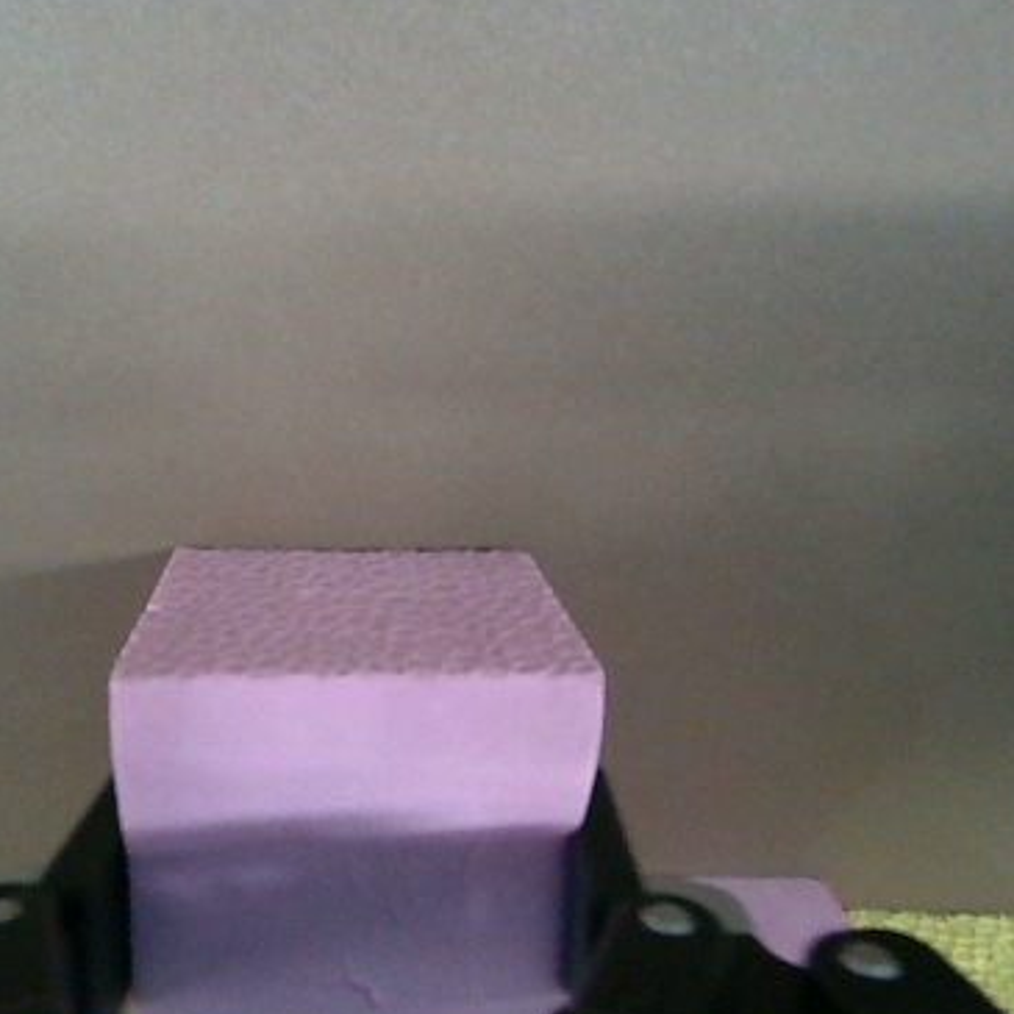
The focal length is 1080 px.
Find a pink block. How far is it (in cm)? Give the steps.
Position in the image: (354, 734)
Opposite edges: (123, 823), (576, 823)
Size in the image = 576 - 123 = 453 px
Actual size ≈ 5.6 cm
Distance from the camera = focal length × actual size / size in the image = 1080 × 5.6 / 453 = 13.4 cm
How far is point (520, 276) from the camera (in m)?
0.17
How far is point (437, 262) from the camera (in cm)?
16.8
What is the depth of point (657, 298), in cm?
17.3
